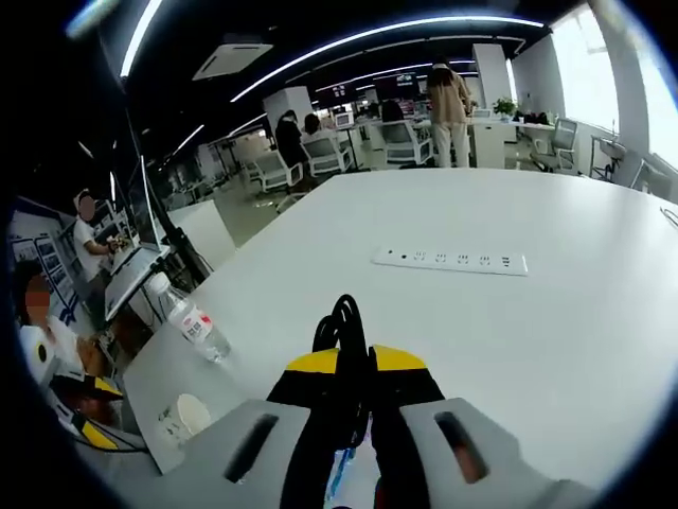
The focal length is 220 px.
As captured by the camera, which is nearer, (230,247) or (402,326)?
(402,326)

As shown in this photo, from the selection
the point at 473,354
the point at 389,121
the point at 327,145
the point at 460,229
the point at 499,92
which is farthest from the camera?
the point at 499,92

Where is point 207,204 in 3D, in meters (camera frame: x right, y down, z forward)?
(-1.294, -0.394, 1.718)

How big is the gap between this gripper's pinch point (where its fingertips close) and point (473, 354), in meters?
0.200

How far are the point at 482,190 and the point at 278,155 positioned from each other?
8.988 feet

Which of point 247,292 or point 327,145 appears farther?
point 327,145

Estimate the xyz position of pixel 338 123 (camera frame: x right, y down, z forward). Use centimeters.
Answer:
(-17.7, -199.3, 322.2)

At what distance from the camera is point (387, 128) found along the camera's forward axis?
2.246 metres

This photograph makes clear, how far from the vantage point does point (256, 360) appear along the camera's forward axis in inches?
12.17

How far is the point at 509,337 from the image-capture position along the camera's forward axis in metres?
0.231

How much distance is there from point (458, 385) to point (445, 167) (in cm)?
265.8

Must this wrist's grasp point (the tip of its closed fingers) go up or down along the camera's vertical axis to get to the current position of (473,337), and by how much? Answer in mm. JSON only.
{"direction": "down", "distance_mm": 67}

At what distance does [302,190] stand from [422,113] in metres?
2.118

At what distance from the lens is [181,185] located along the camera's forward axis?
4.291 meters

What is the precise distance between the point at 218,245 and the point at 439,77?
2.796 metres

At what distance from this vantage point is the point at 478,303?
296 mm

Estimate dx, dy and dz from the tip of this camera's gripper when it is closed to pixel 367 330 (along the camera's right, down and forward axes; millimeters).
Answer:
(15, 67, 189)

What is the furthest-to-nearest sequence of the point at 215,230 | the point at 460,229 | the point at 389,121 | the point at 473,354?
the point at 389,121
the point at 215,230
the point at 460,229
the point at 473,354

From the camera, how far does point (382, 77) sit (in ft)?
8.154

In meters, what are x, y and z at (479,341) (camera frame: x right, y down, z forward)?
(0.174, 0.127, 0.245)

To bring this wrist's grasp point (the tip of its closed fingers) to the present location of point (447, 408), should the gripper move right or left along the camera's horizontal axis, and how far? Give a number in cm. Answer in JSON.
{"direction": "right", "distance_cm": 1.9}

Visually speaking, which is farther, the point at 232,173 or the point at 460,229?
the point at 232,173

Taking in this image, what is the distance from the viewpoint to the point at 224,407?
23.4 cm

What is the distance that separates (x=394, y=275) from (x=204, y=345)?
35.1cm

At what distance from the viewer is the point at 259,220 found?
3173 millimetres

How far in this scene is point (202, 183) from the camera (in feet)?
15.286

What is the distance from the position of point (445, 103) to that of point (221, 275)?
251.3cm
